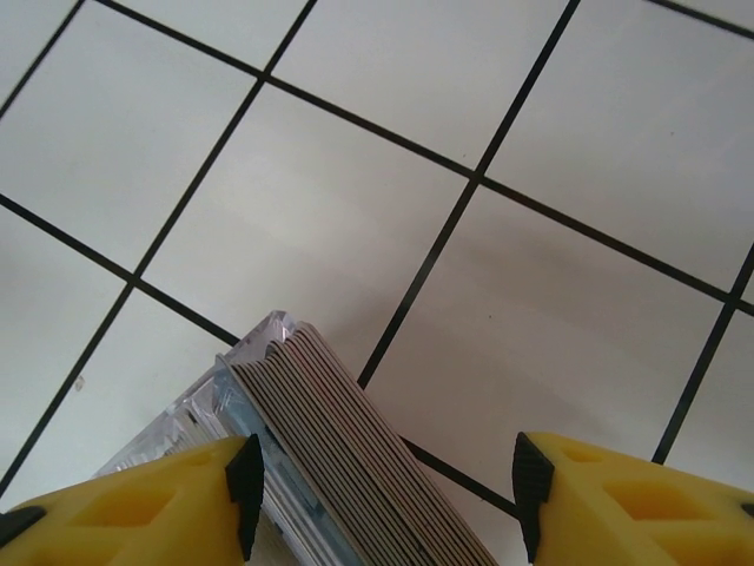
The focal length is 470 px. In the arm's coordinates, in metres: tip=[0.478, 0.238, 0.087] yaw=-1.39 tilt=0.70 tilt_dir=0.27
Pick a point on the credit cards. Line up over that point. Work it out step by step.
Credit cards: pixel (354, 459)
Where the gripper would land: (386, 459)
Error right in the picture ≈ -0.006 m
Error up in the picture ≈ 0.001 m
Picture right, in the arm's axes = (cos(yaw), sin(yaw)) = (cos(-1.39), sin(-1.39)) = (0.180, -0.984)
Picture up, in the arm's axes = (-sin(yaw), cos(yaw)) = (0.984, 0.180)
Move = error right × picture right + error up × picture up = -0.006 × (0.180, -0.984) + 0.001 × (0.984, 0.180) = (0.000, 0.006) m
Target = tip + move = (0.478, 0.238) + (0.000, 0.006) = (0.478, 0.244) m
Distance to move = √(0.000² + 0.006²) = 0.006 m
Lined up to begin with (within 0.02 m)? 0.006 < 0.02, so yes
